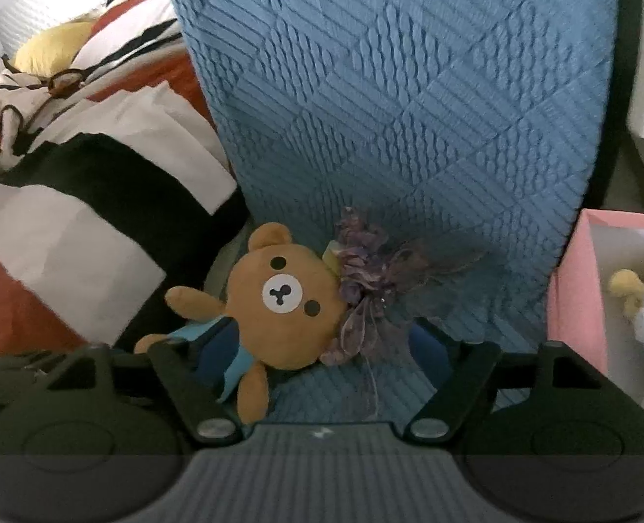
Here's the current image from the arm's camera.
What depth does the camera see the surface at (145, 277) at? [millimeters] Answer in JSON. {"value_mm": 313}
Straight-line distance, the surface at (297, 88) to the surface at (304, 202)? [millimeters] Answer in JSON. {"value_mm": 134}
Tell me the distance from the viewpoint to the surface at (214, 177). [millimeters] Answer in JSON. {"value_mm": 365}
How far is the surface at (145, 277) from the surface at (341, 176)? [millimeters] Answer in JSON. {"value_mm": 212}
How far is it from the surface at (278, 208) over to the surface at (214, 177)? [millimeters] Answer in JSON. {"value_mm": 79}
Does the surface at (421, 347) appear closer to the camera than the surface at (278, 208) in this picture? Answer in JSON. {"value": true}
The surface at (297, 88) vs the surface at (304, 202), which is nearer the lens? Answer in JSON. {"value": "surface at (297, 88)"}
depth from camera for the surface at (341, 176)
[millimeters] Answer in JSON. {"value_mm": 344}
